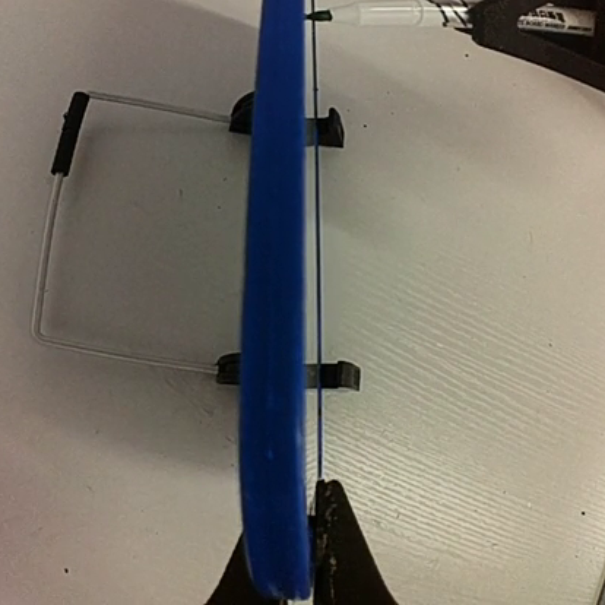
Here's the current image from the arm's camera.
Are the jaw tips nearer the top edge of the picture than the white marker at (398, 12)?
no
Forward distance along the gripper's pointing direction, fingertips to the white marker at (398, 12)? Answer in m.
0.097
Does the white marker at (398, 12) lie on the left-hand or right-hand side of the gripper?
right
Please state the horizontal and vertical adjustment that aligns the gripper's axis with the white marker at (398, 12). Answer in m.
0.028 to the right, 0.092 up
